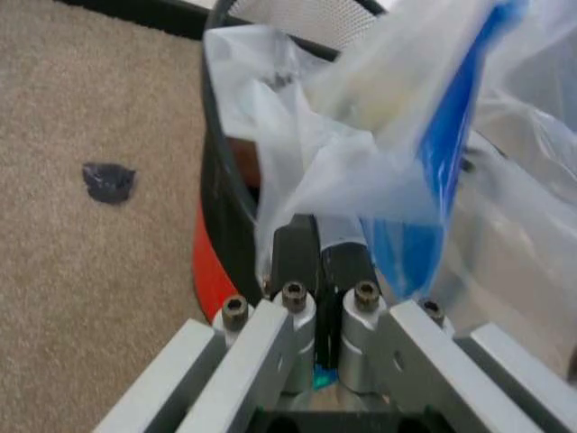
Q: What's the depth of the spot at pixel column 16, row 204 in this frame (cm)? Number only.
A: 34.2
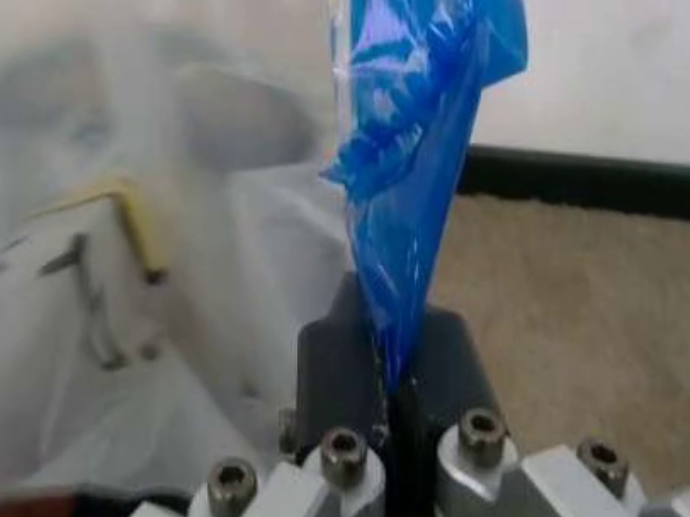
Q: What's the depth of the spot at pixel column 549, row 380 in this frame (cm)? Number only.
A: 50.8
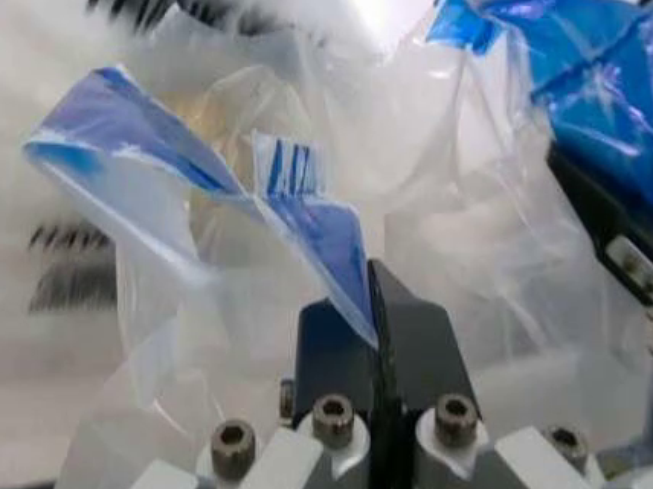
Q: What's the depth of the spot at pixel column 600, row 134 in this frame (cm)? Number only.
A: 19.8
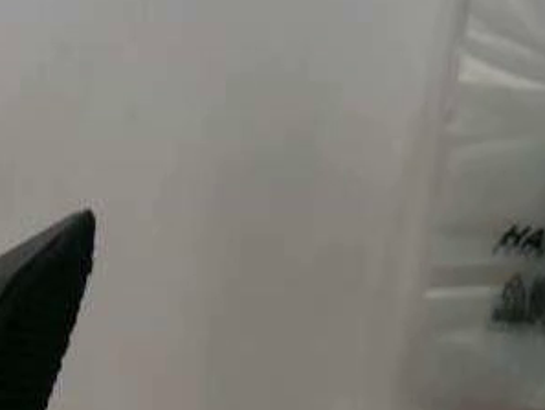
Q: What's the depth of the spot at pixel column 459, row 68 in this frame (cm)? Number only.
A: 43.3
